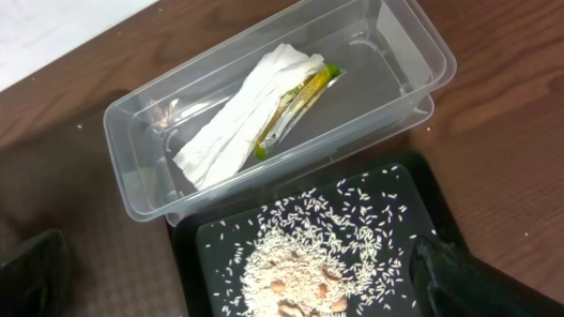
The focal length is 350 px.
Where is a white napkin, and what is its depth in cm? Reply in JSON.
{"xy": [210, 159], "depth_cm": 40.8}
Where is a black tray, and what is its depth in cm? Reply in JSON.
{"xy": [410, 180], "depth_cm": 35.6}
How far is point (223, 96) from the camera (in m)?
0.43
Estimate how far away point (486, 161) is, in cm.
34.3
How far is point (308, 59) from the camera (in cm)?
38.3
